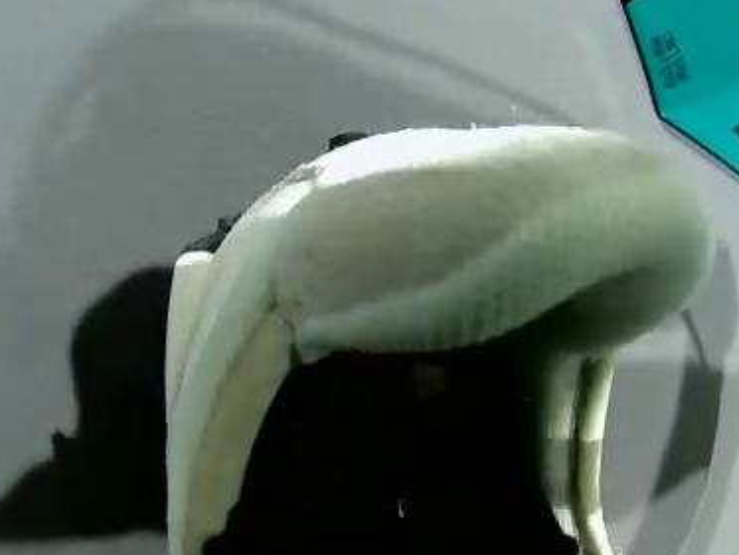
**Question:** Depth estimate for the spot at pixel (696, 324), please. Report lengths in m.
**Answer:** Around 0.248 m.

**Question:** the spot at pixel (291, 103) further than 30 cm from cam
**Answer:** Nope.

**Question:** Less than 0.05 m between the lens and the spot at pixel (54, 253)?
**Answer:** Nope.

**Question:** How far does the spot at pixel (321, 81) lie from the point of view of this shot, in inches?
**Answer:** Around 5.9 in.

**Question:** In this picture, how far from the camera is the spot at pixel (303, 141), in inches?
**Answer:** Around 5.7 in.

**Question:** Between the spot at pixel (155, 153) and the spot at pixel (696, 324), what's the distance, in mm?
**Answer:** Around 354 mm.

